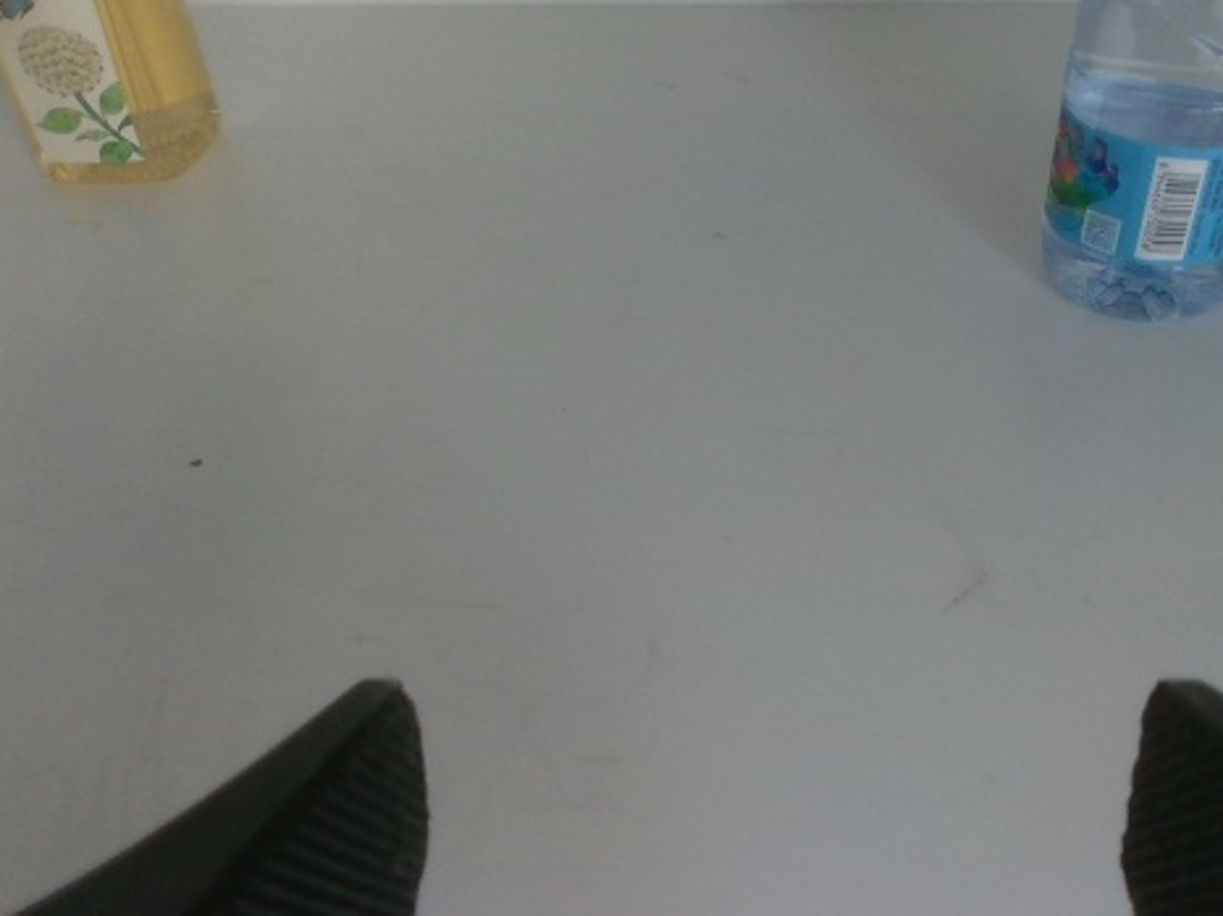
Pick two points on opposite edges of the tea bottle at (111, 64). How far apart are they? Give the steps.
True size ~ 6.6 cm
Endpoints: (12, 96), (194, 38)
Apparent size = sqrt((194 - 12)**2 + (96 - 38)**2) = 191 px
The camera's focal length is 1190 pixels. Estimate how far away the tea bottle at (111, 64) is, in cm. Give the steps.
Distance from the camera = focal length * true size / apparent size = 1190 * 6.6 / 191 = 41.1 cm
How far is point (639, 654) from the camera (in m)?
0.280
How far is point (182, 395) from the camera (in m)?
0.358
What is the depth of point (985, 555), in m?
0.303
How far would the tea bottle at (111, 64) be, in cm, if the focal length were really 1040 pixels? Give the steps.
Distance from the camera = focal length * true size / apparent size = 1040 * 6.6 / 191 = 35.9 cm
